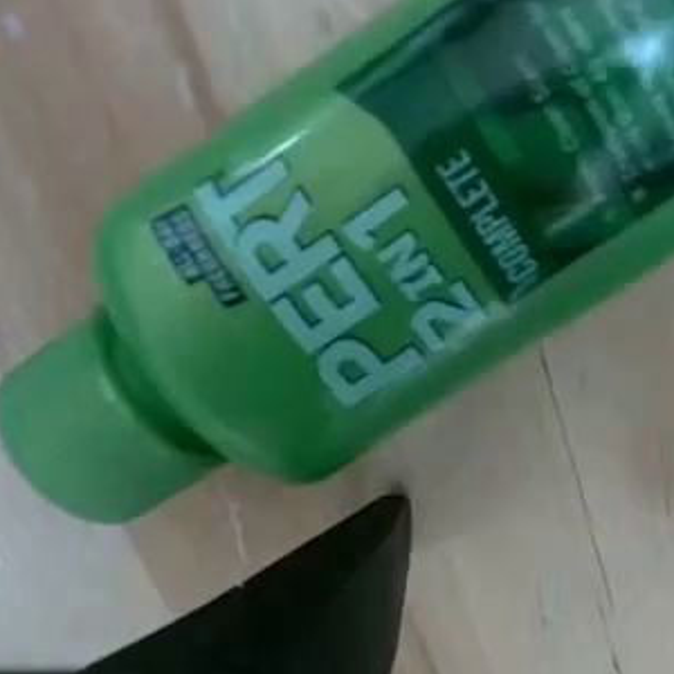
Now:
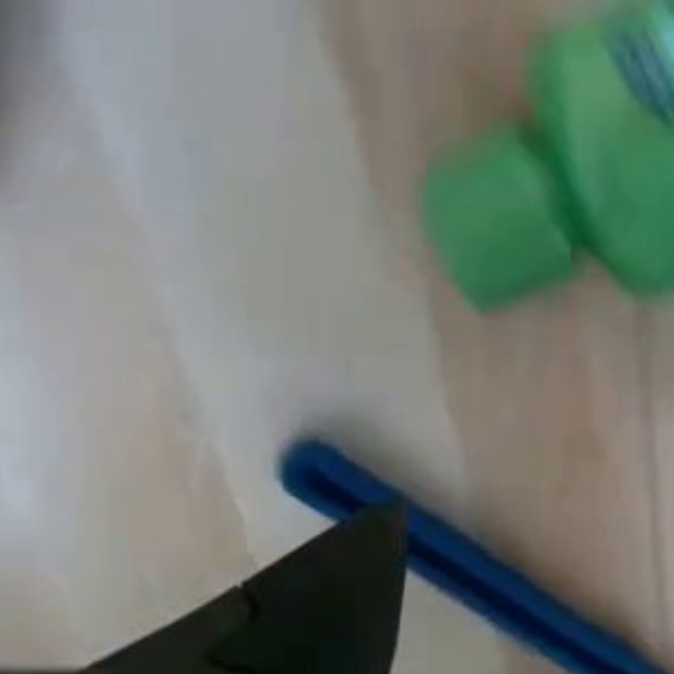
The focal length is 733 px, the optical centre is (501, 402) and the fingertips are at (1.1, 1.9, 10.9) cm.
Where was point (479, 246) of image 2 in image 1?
[70, 471]
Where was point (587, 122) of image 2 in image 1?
[146, 316]
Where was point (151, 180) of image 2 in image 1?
out of view
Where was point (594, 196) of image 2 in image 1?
[184, 398]
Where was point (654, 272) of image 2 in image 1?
[292, 468]
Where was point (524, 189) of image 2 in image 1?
[107, 400]
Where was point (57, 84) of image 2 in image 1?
out of view
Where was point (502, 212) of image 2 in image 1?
[80, 434]
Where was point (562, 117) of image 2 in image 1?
[121, 313]
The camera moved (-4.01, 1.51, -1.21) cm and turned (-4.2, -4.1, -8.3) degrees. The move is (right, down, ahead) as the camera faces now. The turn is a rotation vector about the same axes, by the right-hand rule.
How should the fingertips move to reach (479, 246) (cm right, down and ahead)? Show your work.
Match in image 1: (70, 471)
Lens distortion: small
With the camera's turn undone = (70, 471) rotated by (4.2, 4.1, 8.3) degrees = (137, 359)
Parallax in x = 137 - 479 = -342 px
Pixels from centre = 137 - 501 = -364 px
Depth = (focal length · move right - pixels from centre · move ahead) / parallax = (733 · (-4.01) - (-364) · (-1.21)) / (-342) = (-2939.33 - 440.44) / (-342) = -3379.77 / (-342) = 9.9 cm
Right of the camera = (x - centre x) · depth / focal length = (479 - 501) · 9.9 / 733 = -0.3 cm
Down from the camera = (y - centre y) · depth / focal length = (246 - 402) · 9.9 / 733 = -2.1 cm
From the fingertips = (right, down, depth) - fingertips = (-0.3, -2.1, 9.9) - (1.1, 1.9, 10.9) = (-1.4, -4.0, -1.0) cm
If I closed now, would that point be between the fingertips? no
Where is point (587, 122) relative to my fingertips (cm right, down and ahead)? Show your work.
Match in image 1: (146, 316)
Lens distortion: small
With the camera's turn undone = (146, 316) rotated by (4.2, 4.1, 8.3) degrees = (224, 219)
Parallax in x = 224 - 587 = -363 px
Pixels from centre = 224 - 501 = -277 px
Depth = (focal length · move right - pixels from centre · move ahead) / parallax = (733 · (-4.01) - (-277) · (-1.21)) / (-363) = (-2939.33 - 335.17) / (-363) = -3274.5 / (-363) = 9.0 cm
Right of the camera = (x - centre x) · depth / focal length = (587 - 501) · 9.0 / 733 = 1.1 cm
Down from the camera = (y - centre y) · depth / focal length = (122 - 402) · 9.0 / 733 = -3.4 cm
From the fingertips = (right, down, depth) - fingertips = (1.1, -3.4, 9.0) - (1.1, 1.9, 10.9) = (0.0, -5.3, -1.9) cm
If I closed now, would that point be between the fingertips? no
